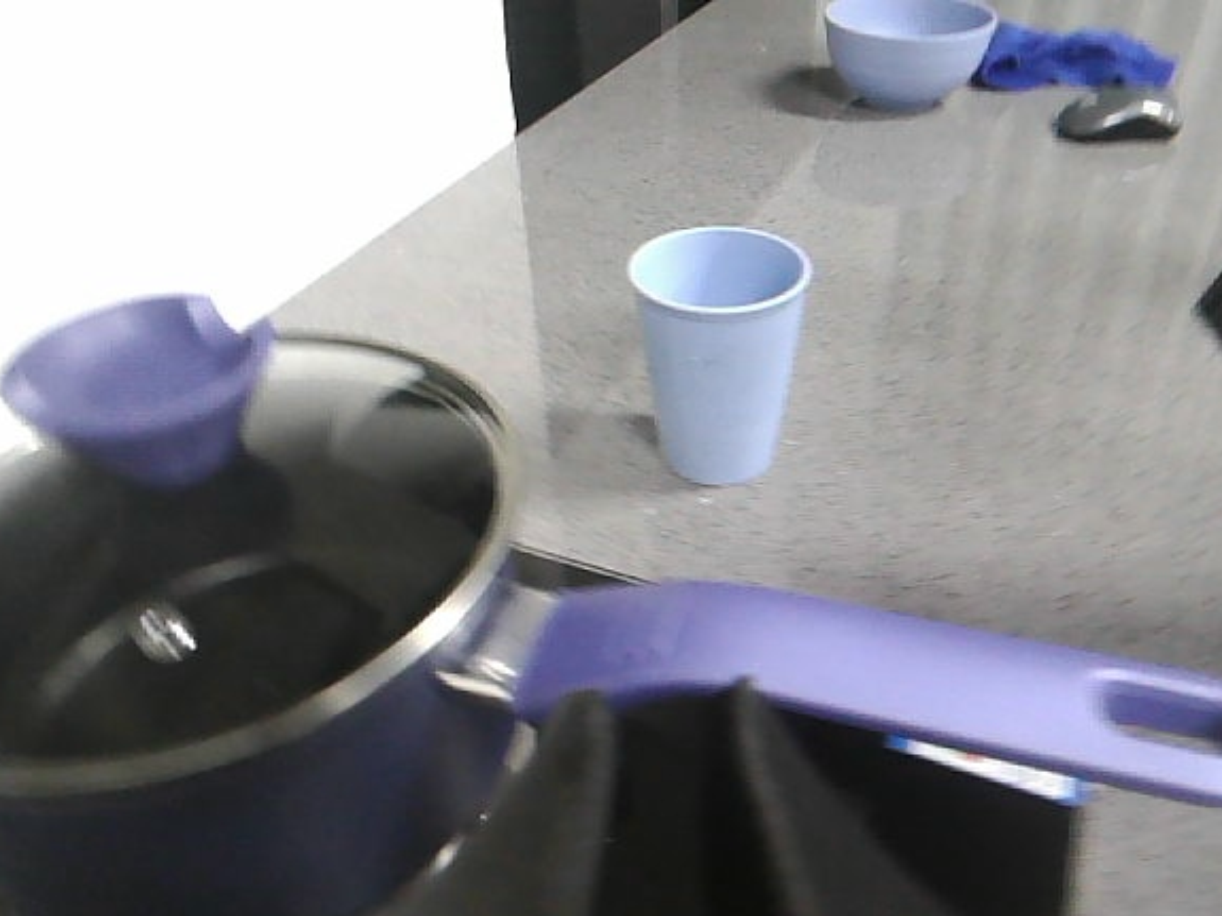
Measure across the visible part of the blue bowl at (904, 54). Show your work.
Physical span ≈ 12.7 cm
Opposite edges: (832, 55), (982, 55)
Span in pixels = 982 − 832 = 150 px
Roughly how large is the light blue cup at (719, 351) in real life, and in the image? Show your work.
Physical span ≈ 12.6 cm
Opposite edges: (719, 228), (719, 483)
Span in pixels = 483 − 228 = 255 px
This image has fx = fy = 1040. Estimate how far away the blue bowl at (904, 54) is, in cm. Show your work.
Depth = focal length × physical span / span in pixels = 1040 × 12.7 / 150 = 88.1 cm
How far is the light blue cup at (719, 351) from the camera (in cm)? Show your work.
Depth = focal length × physical span / span in pixels = 1040 × 12.6 / 255 = 51.4 cm
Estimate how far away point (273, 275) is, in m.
0.657
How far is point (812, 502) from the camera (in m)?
0.519
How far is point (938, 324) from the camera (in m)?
0.650
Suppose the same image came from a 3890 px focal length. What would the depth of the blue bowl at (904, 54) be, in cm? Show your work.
Depth = focal length × physical span / span in pixels = 3890 × 12.7 / 150 = 329.4 cm
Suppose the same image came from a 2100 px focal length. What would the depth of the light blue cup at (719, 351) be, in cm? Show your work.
Depth = focal length × physical span / span in pixels = 2100 × 12.6 / 255 = 103.8 cm
